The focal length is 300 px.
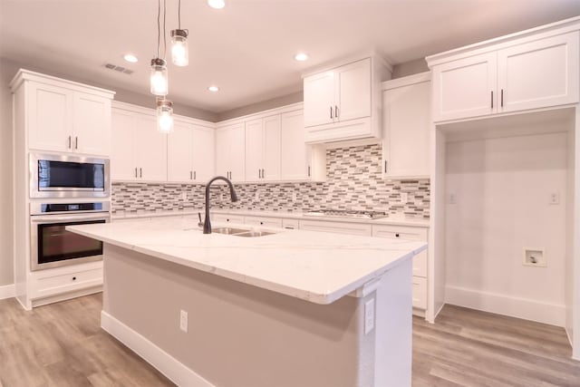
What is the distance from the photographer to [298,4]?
2.32m

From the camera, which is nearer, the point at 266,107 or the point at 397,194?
the point at 397,194

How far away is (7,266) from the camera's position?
10.7 ft

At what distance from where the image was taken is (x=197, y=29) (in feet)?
8.61

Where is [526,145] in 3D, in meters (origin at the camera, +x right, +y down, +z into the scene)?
(2.19, -0.44, 2.76)

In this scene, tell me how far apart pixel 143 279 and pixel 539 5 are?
360 cm

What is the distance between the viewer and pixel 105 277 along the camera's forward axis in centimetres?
252

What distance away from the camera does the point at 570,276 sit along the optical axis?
91.7 inches

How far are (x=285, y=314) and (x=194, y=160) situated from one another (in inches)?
154

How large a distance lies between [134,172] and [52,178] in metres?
1.02

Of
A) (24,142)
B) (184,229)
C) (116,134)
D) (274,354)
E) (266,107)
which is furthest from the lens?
(266,107)

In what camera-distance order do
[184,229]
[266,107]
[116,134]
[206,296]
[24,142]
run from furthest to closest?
[266,107] > [116,134] > [24,142] > [184,229] > [206,296]

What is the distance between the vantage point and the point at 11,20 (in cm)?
252

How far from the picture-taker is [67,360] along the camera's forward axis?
6.86 feet

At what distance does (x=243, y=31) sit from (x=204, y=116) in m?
2.76

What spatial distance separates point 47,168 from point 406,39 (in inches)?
149

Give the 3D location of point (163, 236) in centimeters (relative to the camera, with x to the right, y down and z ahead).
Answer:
(-80, 27, 188)

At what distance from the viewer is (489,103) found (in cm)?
241

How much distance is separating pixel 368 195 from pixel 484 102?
5.03ft

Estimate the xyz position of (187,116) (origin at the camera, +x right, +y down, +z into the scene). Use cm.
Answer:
(-169, -126, 489)

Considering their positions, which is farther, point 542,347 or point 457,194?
point 457,194

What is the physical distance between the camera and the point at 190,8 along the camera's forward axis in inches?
91.5

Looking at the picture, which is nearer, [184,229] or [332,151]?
[184,229]
